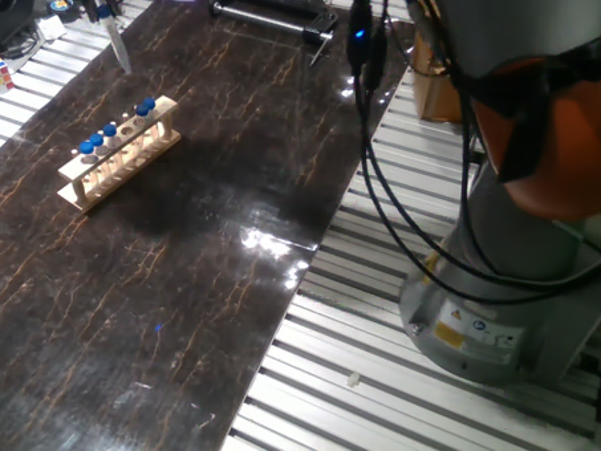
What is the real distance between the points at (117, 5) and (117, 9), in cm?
0.6
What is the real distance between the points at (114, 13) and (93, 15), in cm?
3.2
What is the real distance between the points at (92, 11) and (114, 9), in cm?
3.4
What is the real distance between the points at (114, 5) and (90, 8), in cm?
3.4
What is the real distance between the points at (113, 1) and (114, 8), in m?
0.009
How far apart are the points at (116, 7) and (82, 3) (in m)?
0.043
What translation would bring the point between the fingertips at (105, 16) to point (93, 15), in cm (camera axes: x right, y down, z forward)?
-1.5, 0.0, -0.5
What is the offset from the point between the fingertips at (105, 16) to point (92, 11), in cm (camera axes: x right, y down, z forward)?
-1.6, -0.5, -0.8
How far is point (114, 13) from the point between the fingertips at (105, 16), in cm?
2.0
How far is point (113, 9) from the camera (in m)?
0.812
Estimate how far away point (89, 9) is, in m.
0.810
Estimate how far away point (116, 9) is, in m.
0.814
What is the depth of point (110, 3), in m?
0.805
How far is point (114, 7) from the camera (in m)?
0.809
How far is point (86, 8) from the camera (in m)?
0.808
